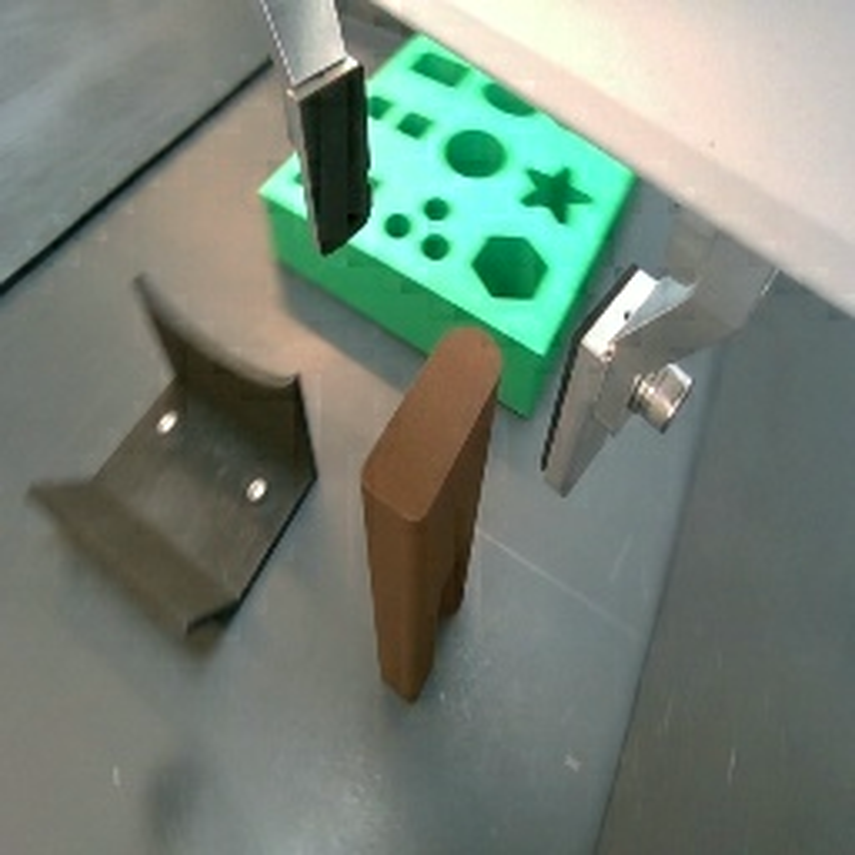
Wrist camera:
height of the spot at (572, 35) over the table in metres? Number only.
0.251
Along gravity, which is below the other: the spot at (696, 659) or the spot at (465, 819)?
spot at (465, 819)
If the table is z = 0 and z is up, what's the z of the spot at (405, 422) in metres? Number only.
0.151
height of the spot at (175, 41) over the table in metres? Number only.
0.043
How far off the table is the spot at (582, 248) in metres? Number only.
0.050
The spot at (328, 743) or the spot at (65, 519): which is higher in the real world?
spot at (65, 519)
